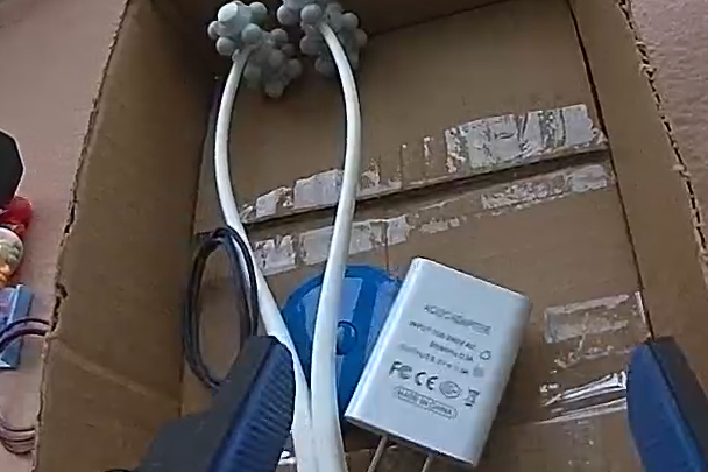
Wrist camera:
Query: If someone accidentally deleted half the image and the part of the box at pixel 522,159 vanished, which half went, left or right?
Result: right
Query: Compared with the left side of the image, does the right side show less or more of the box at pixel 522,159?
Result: more
